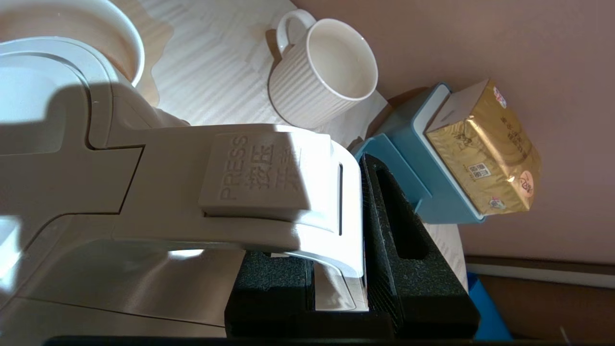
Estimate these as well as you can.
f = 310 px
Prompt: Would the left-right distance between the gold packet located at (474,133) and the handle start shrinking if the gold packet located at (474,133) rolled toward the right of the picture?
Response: no

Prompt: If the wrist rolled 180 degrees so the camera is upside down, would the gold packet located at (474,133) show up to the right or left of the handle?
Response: left

